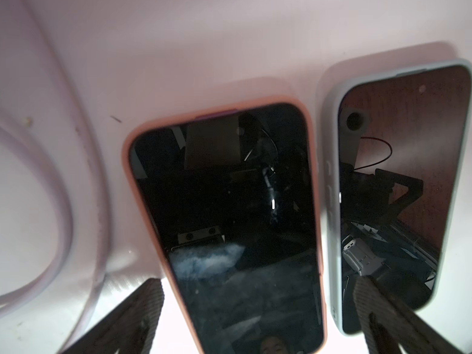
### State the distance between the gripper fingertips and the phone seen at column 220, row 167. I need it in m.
0.055 metres in a straight line.

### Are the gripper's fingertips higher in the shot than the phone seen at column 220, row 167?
No.

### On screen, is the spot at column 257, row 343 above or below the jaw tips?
In the picture, the spot at column 257, row 343 is below the jaw tips.

